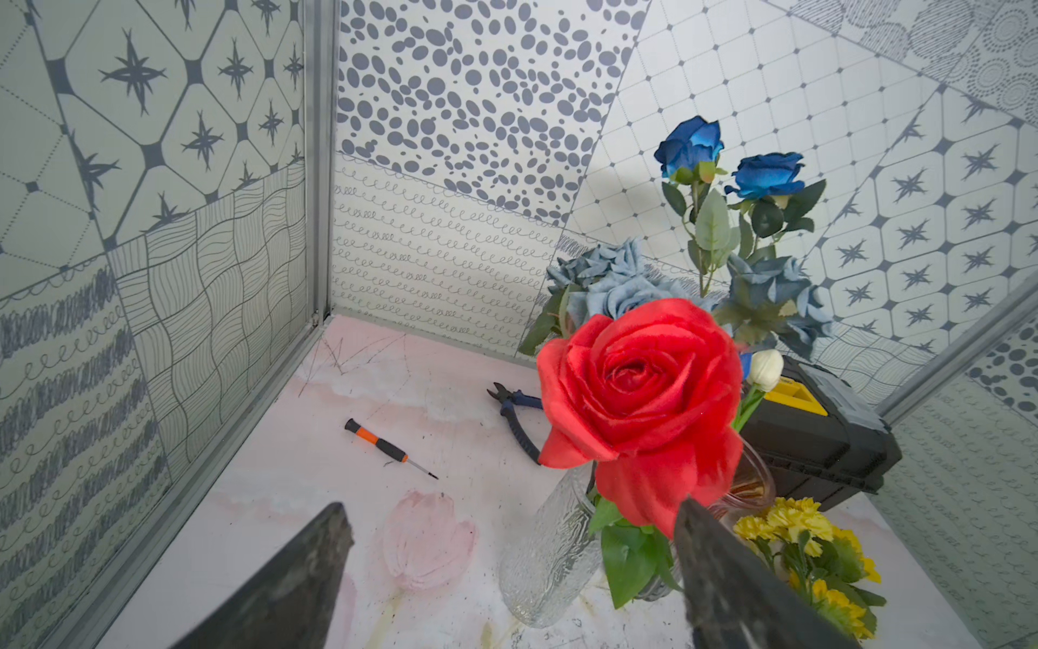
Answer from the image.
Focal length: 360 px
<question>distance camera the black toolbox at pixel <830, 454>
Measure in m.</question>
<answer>0.565</answer>
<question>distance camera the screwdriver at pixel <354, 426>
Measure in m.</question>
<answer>0.498</answer>
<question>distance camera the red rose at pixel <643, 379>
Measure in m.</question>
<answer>0.143</answer>
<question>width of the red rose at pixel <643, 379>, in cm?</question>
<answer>6.8</answer>
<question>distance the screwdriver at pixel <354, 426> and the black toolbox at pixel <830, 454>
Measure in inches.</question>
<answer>28.2</answer>
